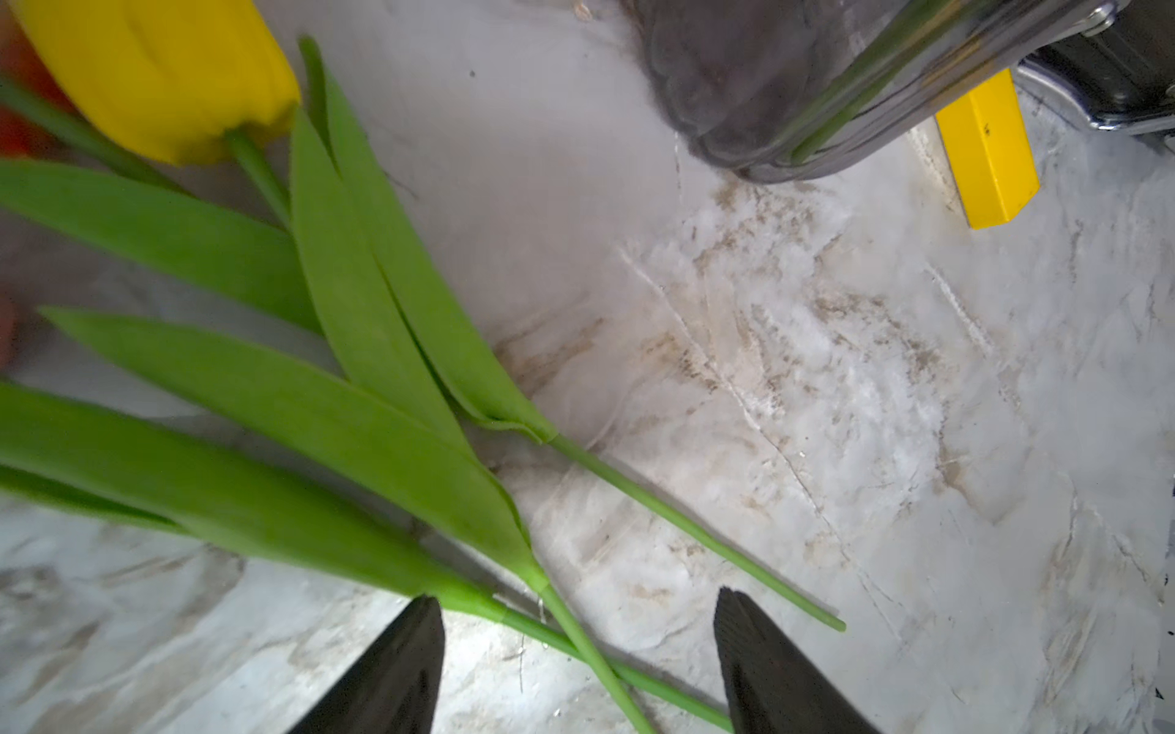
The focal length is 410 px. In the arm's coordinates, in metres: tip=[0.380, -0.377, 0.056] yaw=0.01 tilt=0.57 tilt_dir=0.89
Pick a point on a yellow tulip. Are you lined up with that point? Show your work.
Yellow tulip: at (173, 72)
Where the gripper would land: (542, 558)
Gap right in the picture ≈ -0.075 m
Gap up in the picture ≈ 0.106 m
Picture right, in the arm's axes = (cos(yaw), sin(yaw)) = (cos(0.01), sin(0.01)) = (1.000, 0.010)
Picture up, in the arm's axes = (-sin(yaw), cos(yaw)) = (-0.010, 1.000)
Move = gap right × picture right + gap up × picture up = -0.075 × (1.000, 0.010) + 0.106 × (-0.010, 1.000) = (-0.076, 0.105) m
New position = tip + move = (0.380, -0.377) + (-0.076, 0.105) = (0.304, -0.272) m
Length of the move = √((-0.076)² + 0.105²) = 0.130 m
Lined up (within 0.02 m)? 0.130 ≥ 0.02, so no
